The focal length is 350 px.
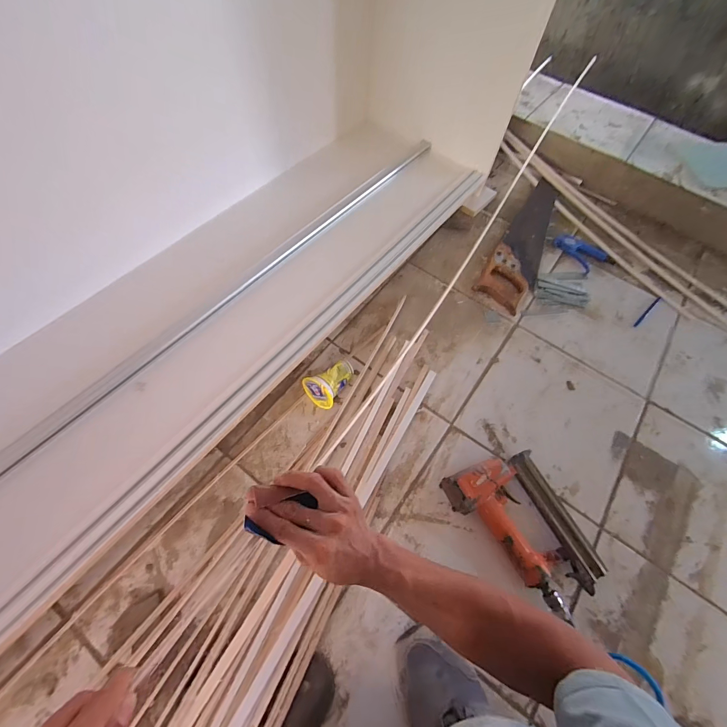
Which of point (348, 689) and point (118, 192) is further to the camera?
point (118, 192)

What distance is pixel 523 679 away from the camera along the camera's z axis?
337 mm

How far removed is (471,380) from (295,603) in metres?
0.502

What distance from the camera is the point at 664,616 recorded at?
1.788 ft

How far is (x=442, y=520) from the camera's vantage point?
596mm

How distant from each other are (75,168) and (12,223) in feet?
0.439

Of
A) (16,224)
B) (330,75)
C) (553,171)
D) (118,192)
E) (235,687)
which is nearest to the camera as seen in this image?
(235,687)

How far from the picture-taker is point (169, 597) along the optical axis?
517 millimetres

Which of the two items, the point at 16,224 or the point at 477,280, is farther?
the point at 477,280

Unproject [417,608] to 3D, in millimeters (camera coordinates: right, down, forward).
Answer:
(56, 255, 362)

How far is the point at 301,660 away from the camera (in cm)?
48.7

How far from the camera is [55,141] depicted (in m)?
0.552

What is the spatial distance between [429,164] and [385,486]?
88.7 cm

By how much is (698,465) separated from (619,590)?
0.957ft

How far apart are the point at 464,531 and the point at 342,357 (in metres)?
0.390

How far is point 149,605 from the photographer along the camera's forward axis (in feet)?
1.690

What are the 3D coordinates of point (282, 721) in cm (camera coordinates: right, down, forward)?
(-10.6, 47.1, 45.7)

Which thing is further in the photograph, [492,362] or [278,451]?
[492,362]

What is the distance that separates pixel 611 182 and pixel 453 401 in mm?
874

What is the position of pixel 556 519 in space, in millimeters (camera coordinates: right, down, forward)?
(319, 257, 575)

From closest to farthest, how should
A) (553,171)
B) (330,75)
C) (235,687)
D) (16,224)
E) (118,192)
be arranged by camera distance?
(235,687)
(16,224)
(118,192)
(330,75)
(553,171)

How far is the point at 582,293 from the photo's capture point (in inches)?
33.22

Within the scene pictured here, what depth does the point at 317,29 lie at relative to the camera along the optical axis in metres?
0.727
